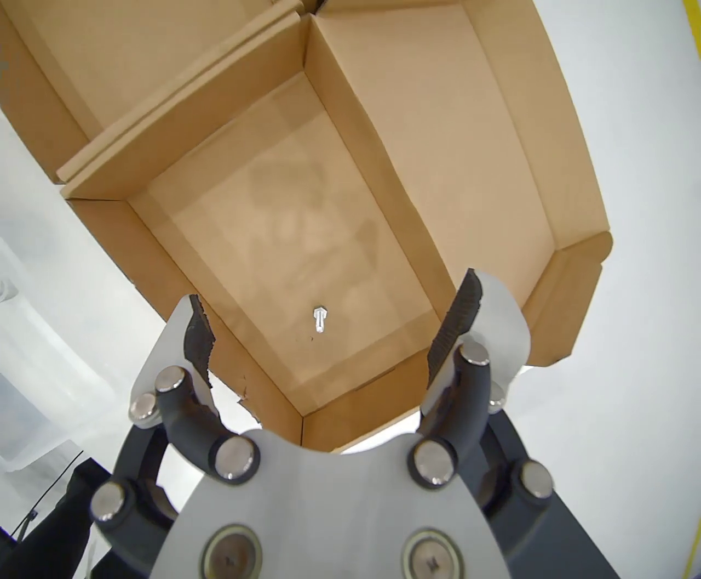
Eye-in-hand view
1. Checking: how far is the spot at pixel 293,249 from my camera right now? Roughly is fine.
265 millimetres
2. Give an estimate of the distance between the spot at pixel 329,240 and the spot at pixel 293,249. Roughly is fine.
37 millimetres
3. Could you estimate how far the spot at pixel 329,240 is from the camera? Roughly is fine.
264 millimetres
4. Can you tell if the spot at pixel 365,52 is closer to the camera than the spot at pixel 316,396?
yes
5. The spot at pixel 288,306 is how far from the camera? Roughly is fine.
281 millimetres
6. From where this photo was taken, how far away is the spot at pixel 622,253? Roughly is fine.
424 millimetres
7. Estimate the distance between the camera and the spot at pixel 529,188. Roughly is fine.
290 millimetres
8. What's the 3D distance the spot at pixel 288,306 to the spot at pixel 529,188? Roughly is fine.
306 millimetres
